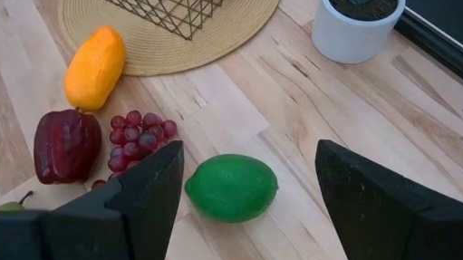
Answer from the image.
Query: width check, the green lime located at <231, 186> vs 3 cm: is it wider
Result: yes
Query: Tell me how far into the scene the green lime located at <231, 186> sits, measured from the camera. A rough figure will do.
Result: about 27 cm
